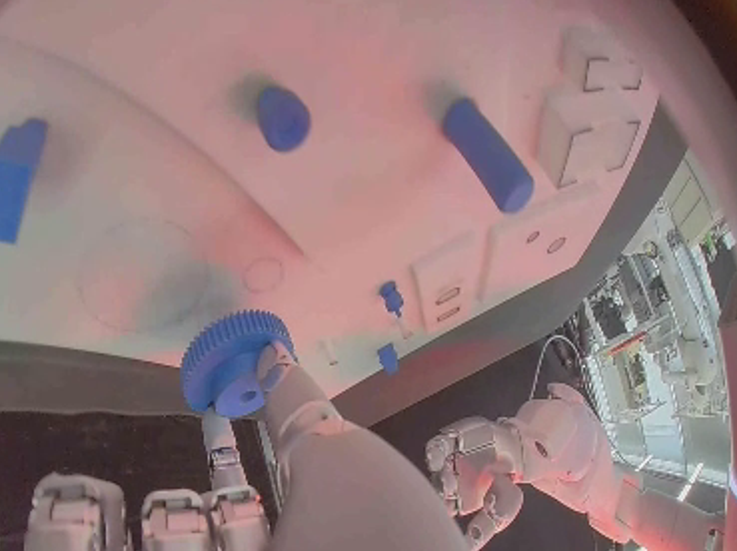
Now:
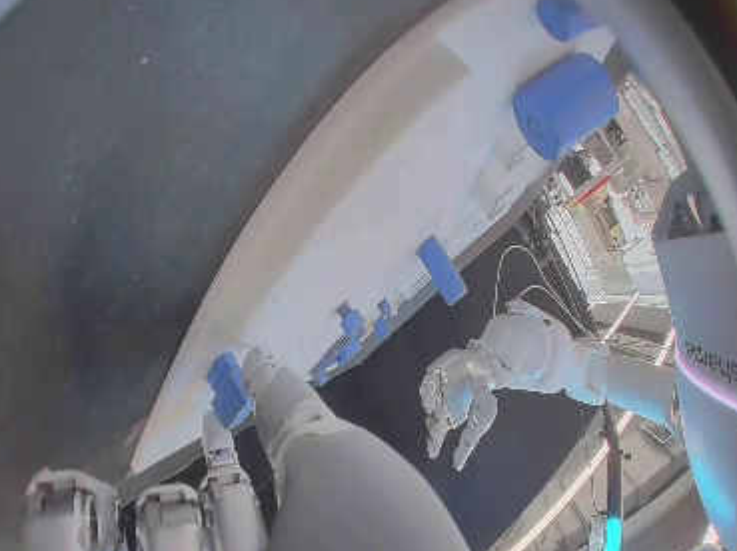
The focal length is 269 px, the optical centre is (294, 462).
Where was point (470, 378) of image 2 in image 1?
[492, 457]
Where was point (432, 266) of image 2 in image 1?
[476, 137]
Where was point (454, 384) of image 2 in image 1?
[471, 457]
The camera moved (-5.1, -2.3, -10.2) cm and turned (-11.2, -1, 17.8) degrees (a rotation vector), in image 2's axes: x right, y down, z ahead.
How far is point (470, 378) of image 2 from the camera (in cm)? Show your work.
In image 1: (492, 457)
Lens distortion: too large to triangulate
Depth ≈ 33.4 cm
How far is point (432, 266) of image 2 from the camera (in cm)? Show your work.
In image 1: (476, 137)
Lens distortion: too large to triangulate
Depth ≈ 13.6 cm
